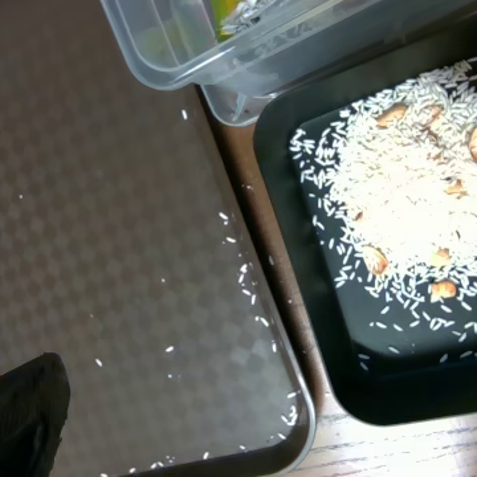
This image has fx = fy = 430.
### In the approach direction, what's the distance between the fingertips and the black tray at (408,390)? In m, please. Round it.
0.12 meters

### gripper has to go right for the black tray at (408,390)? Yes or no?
yes

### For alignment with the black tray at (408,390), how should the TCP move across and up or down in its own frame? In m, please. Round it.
right: 0.08 meters and down: 0.12 meters

